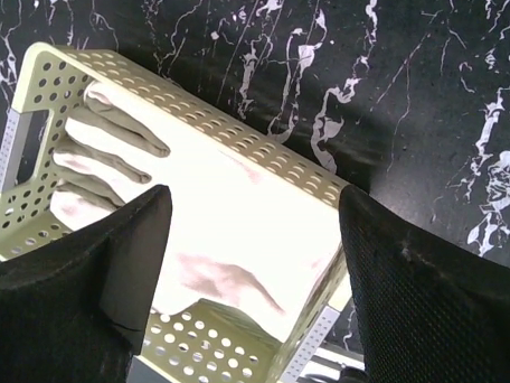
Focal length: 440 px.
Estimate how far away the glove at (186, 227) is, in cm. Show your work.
Physical size ≈ 24.7 cm
Edge pixels: (53, 150), (306, 296)
Size in pixels = √((306 - 53)² + (296 - 150)²) = 292 px
Distance from the camera = focal length × physical size / size in pixels = 440 × 24.7 / 292 = 37.2 cm
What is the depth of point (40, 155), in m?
0.396
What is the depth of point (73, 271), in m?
0.075
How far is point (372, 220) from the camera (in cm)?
10.8
